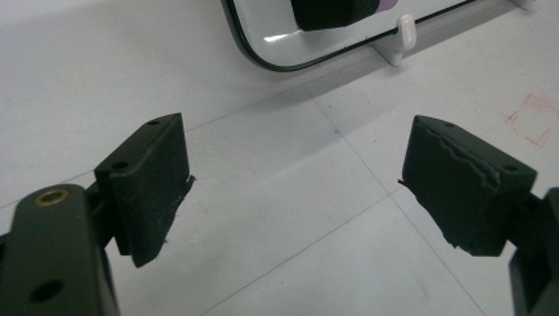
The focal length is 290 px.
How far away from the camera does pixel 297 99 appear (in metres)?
0.192

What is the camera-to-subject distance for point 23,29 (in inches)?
7.83

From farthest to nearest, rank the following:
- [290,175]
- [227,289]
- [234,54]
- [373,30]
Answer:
[234,54] > [373,30] > [290,175] > [227,289]

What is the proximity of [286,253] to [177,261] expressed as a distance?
2.10 inches

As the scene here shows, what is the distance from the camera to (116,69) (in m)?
0.191

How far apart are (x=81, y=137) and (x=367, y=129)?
0.567 ft

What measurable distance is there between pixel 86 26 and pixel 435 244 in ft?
0.891

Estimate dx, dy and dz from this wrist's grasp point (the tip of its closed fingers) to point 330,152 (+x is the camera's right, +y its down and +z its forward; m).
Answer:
(0.026, 0.001, 0.068)

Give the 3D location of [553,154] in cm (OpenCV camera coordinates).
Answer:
(18.5, -0.2, 19.3)

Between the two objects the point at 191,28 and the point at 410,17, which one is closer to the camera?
the point at 410,17

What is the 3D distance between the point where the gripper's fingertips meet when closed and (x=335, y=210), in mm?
66

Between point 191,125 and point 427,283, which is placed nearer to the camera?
point 427,283

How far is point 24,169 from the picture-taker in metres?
0.151

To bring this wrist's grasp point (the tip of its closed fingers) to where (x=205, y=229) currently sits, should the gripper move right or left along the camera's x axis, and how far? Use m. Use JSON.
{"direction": "left", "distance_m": 0.043}

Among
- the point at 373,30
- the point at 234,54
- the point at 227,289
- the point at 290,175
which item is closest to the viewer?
the point at 227,289

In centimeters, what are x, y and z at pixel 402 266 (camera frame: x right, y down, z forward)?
(6.4, 5.6, 14.7)

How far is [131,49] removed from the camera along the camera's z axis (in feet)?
0.656

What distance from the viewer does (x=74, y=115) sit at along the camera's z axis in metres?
0.171

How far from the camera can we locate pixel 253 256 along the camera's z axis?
14.3 cm

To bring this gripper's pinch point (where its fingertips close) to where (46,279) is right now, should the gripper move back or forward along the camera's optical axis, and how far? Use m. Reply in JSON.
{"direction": "back", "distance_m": 0.060}

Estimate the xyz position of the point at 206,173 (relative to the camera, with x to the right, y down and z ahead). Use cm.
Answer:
(-4.1, 0.8, 16.1)

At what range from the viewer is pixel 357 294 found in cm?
13.9

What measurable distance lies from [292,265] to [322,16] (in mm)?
126

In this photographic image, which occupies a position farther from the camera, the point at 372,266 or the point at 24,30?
the point at 24,30

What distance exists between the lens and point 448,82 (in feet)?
0.704

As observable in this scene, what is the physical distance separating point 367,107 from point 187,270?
0.148 m

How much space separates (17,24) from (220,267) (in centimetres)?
22.3
